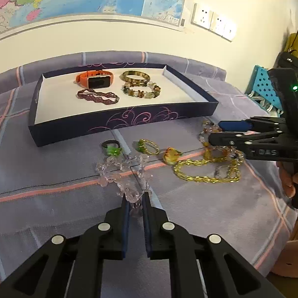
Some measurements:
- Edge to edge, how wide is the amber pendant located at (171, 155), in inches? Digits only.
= 0.7
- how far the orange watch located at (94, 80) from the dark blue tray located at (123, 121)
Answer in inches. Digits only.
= 4.7
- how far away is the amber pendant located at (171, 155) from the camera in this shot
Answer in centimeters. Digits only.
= 16.2
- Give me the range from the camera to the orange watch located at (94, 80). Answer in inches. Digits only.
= 9.2
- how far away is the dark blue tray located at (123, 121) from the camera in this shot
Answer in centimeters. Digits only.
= 18.3
